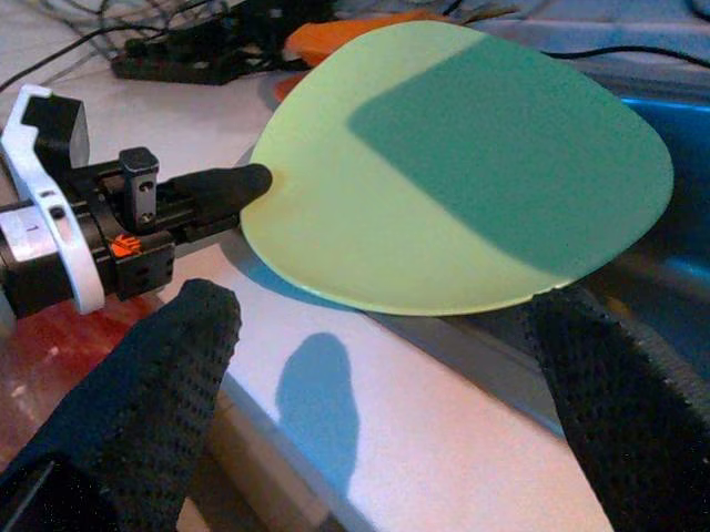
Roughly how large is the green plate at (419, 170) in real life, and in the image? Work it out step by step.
Actual size ≈ 22.6 cm
Edges: (270, 123), (635, 239)
Size in the image = √((635 − 270)² + (239 − 123)²) = 383 px
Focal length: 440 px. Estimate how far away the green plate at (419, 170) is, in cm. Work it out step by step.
Distance = focal length × actual size ÷ size in the image = 440 × 22.6 ÷ 383 = 26.0 cm
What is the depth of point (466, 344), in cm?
20.2
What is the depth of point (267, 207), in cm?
26.5
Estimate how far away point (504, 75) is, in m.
0.277
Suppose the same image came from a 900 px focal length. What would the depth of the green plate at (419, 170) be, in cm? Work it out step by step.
Distance = focal length × actual size ÷ size in the image = 900 × 22.6 ÷ 383 = 53.1 cm
